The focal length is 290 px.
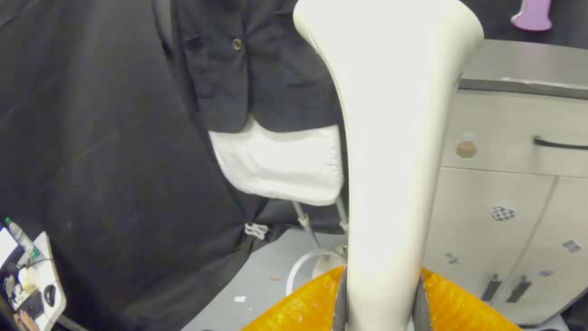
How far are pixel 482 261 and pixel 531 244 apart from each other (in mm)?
113

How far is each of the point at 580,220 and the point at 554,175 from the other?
14.7 cm

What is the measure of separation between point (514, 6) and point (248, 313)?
174.3 centimetres

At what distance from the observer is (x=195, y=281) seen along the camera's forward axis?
143.5cm

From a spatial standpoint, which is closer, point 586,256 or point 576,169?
point 576,169

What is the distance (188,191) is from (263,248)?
58.6cm

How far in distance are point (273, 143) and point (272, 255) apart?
3.939 ft

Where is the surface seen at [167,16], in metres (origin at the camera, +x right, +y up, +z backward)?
(-0.619, 0.694, -1.017)

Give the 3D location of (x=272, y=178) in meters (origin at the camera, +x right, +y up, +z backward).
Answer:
(-0.047, -0.030, -0.611)

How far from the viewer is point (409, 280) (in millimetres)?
107

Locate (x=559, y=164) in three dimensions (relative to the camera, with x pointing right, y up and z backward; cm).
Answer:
(36.4, -0.4, -28.3)

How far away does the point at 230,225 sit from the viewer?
1665 millimetres

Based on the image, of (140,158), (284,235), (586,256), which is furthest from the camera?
(284,235)

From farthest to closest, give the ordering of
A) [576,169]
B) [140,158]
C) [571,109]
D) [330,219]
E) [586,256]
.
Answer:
[330,219] → [140,158] → [586,256] → [576,169] → [571,109]

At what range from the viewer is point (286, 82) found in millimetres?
487

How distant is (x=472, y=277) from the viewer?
1.699ft

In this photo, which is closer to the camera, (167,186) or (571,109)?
(571,109)

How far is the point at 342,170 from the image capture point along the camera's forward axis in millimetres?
533

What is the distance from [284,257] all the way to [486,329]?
1573mm

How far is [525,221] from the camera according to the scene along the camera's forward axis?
0.374 m

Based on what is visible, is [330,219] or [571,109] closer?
[571,109]

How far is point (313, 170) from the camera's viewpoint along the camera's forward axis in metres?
0.547

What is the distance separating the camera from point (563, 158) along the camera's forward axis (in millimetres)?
273
